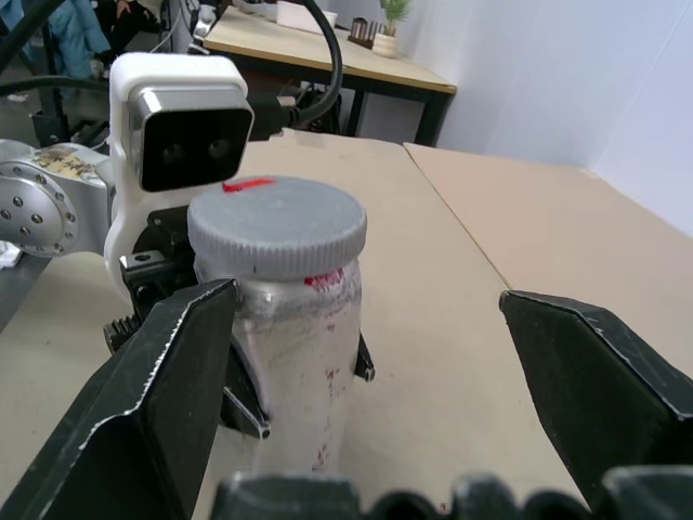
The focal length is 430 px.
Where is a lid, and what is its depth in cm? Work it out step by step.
Pixel: (277, 226)
Endpoints: (188, 229), (366, 229)
Apparent size = 366 - 188 = 178 px
Real size ~ 5.1 cm
Distance from the camera = focal length * real size / apparent size = 430 * 5.1 / 178 = 12.3 cm
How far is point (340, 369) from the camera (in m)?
0.14
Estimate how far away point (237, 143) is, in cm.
16.0
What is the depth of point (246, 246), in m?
0.11
